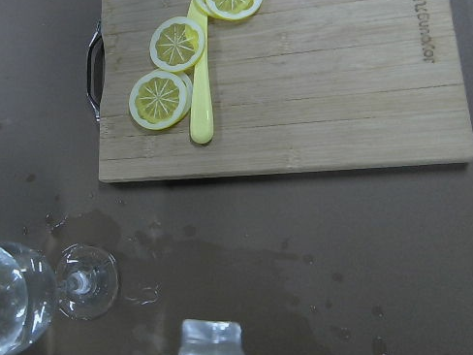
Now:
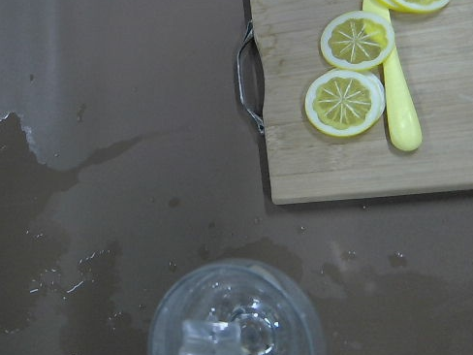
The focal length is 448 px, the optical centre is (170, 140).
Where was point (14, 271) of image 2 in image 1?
out of view
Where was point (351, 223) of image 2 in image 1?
[160, 199]
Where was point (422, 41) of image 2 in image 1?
[230, 46]
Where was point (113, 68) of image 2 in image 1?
out of view
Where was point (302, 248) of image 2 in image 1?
[122, 219]
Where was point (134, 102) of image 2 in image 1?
[5, 89]
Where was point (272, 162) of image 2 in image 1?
[102, 148]
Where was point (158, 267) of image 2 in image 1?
[14, 230]
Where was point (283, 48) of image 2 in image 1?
[122, 47]
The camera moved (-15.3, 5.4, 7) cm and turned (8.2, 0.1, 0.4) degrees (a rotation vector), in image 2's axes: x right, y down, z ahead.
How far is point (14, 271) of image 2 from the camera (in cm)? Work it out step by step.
In image 1: out of view, so can't triangulate
Depth by eye ~ 41.3 cm
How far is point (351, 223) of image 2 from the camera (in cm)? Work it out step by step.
In image 1: (160, 199)
Lens distortion: small
Corrected for the turn = (160, 199) rotated by (-8.2, -0.1, -0.4) degrees = (160, 266)
Disparity in x = 160 - 351 = -191 px
Pixels from centre = 160 - 170 = -10 px
Depth = (focal length * move right - pixels from centre * move ahead) / disparity = (448 * (-15.3) - (-10) * 7) / (-191) = (-6854.4 - (-70)) / (-191) = -6784.4 / (-191) = 35.5 cm
